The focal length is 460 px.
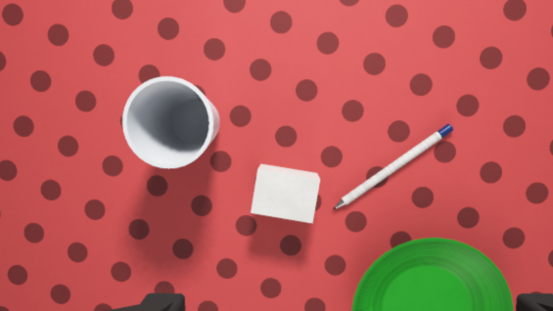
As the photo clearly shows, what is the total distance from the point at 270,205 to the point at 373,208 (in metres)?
0.11

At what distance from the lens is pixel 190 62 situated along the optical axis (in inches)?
17.25

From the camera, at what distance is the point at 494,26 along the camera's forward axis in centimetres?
42.7

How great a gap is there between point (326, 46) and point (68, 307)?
36.7cm

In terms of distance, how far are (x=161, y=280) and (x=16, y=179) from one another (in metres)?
0.18

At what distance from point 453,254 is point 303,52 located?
0.24 meters

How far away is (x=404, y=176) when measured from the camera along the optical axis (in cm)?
44.1

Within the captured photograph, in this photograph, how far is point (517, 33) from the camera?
0.43 metres

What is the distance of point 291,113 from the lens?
439 mm

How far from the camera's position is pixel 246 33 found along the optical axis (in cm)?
43.4

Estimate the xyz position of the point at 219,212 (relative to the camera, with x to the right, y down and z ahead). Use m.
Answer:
(-0.056, 0.056, 0.449)

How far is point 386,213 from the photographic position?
44.4cm

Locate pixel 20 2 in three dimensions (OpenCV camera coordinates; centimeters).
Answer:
(-24.6, -14.7, 43.8)

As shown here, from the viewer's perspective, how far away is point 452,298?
445 mm
